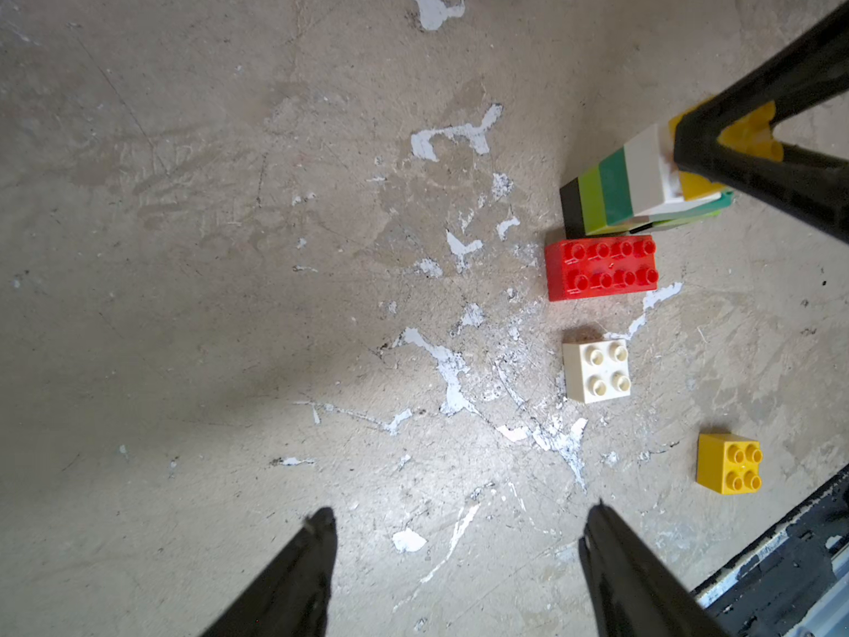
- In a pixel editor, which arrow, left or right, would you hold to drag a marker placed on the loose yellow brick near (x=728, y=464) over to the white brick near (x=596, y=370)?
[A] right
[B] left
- B
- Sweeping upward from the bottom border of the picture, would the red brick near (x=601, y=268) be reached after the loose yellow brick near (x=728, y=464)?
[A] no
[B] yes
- B
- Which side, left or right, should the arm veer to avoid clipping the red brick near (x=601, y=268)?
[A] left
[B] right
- A
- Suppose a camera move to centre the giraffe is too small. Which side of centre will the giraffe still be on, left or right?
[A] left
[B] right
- B
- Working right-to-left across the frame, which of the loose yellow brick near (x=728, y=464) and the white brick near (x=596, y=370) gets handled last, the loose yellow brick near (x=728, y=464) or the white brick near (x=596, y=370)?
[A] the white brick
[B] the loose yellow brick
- A
